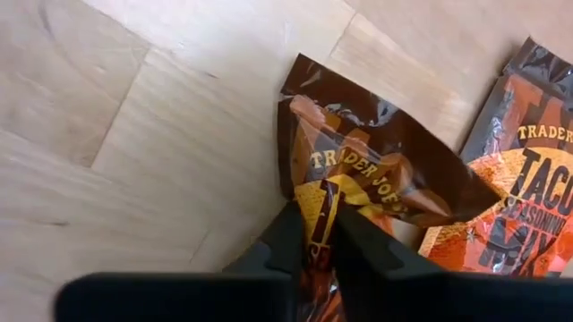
Prompt: How much deeper does the point at <488, 157> sit in the image than the point at <396, 183>?
Response: 0.9 in farther.

Prompt: What's the camera depth reading for the point at <134, 74>?
Response: Approximately 3.8 in.

Prompt: Let me know the depth of the packet at <358, 191>.
Response: 3.9 in, roughly.

Prompt: depth of the point at <353, 219>
Response: About 3.5 in.

Prompt: please estimate depth for the point at <526, 127>
Response: 4.7 in.

Prompt: quick q: the point at <377, 261> under 1 in from the cam? (Y/N)
Response: N

